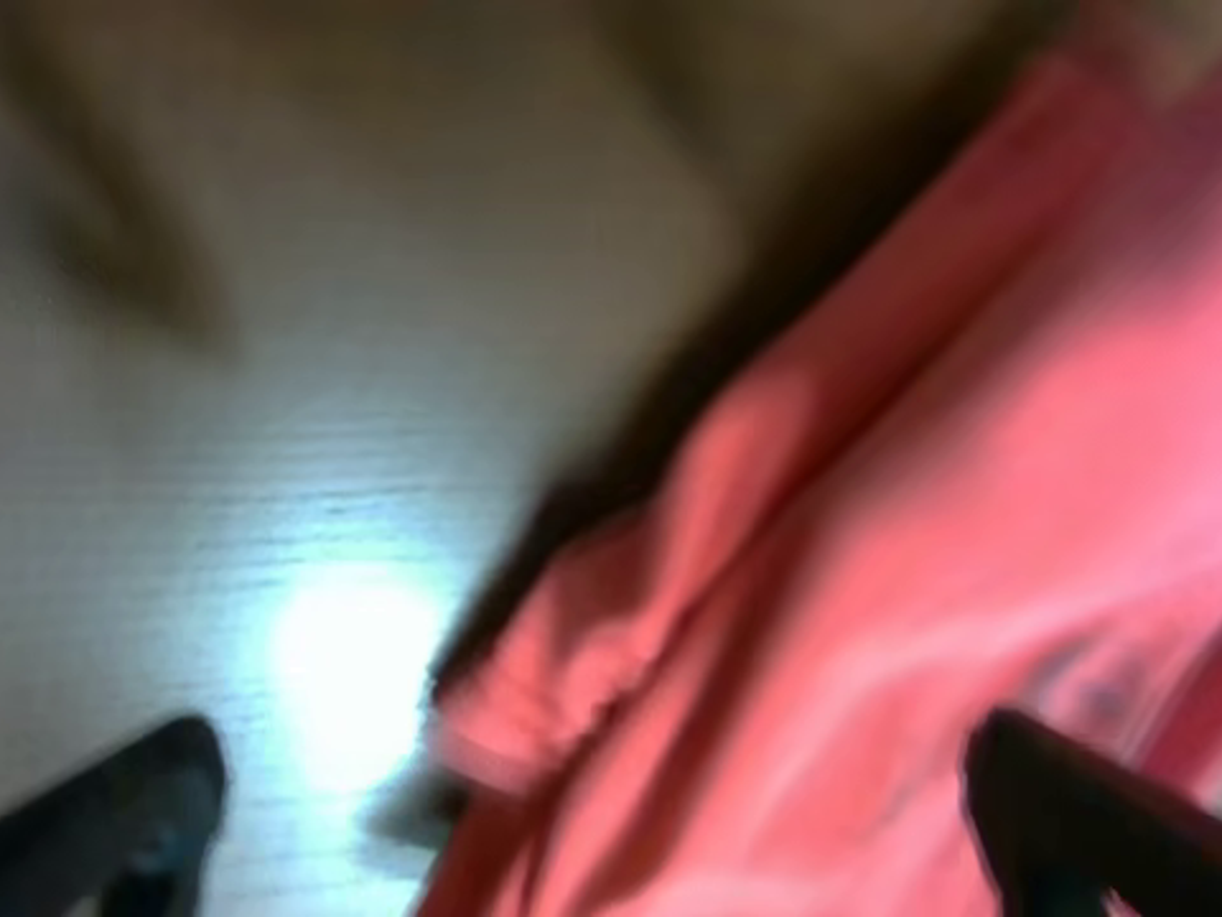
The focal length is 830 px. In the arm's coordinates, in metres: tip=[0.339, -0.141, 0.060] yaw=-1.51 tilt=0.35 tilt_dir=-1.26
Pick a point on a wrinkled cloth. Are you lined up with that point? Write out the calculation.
Wrinkled cloth: at (719, 650)
Spot straight below the gripper: (466, 508)
Gap right in the picture ≈ 0.036 m
Gap up in the picture ≈ -0.016 m
Picture right, in the arm's axes = (cos(yaw), sin(yaw)) = (cos(-1.51), sin(-1.51)) = (0.061, -0.998)
Picture up, in the arm's axes = (-sin(yaw), cos(yaw)) = (0.998, 0.061)
Move = gap right * picture right + gap up * picture up = 0.036 * (0.061, -0.998) + (-0.016) * (0.998, 0.061) = (-0.014, -0.037) m
Target = tip + move = (0.339, -0.141) + (-0.014, -0.037) = (0.325, -0.178) m
Distance to move = sqrt((-0.014)^2 + (-0.037)^2) = 0.040 m
Lined up (within 0.02 m)? 0.040 >= 0.02, so no
